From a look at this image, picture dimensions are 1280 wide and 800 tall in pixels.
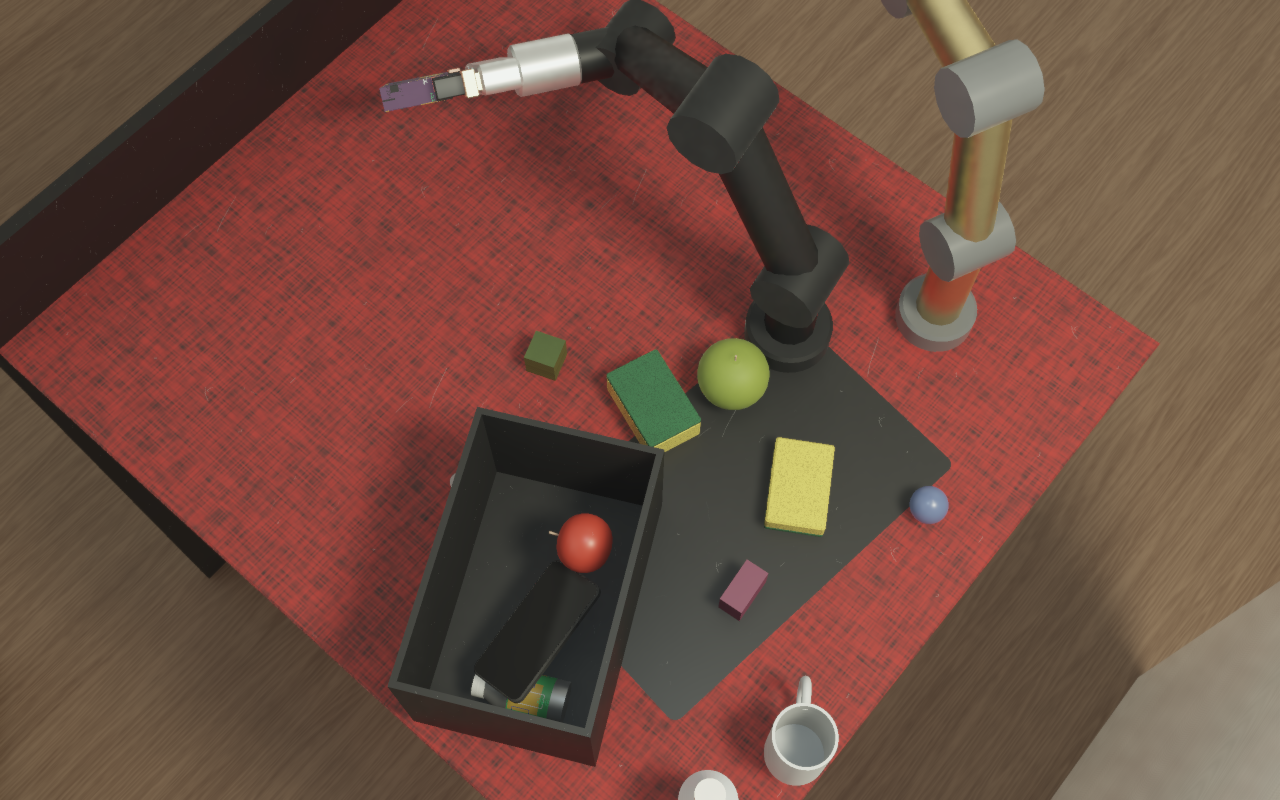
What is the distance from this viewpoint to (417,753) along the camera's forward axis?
2.38 metres

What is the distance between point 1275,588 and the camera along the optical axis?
6.180 ft

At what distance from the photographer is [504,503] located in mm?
1584

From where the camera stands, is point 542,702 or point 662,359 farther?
point 662,359

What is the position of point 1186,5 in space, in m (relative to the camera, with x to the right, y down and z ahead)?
(1.182, -0.853, 3.022)

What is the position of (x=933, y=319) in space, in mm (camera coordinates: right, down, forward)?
(342, -94, 1630)

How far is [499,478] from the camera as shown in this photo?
5.237 ft

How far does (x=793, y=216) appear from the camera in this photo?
144.7cm

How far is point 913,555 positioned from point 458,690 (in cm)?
52.3

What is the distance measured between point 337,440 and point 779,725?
1.961ft

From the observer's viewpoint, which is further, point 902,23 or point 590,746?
point 902,23

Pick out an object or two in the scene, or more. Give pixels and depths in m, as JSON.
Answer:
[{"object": "box", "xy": [409, 92], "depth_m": 1.613}, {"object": "block", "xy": [743, 590], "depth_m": 1.510}]

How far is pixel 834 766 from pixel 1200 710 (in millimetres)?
751

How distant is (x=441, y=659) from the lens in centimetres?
151.2

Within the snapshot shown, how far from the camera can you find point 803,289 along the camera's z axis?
4.901 ft

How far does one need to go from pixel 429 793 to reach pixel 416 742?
89mm

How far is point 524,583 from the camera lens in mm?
1546

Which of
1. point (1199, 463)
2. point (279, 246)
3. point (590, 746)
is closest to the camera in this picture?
point (590, 746)
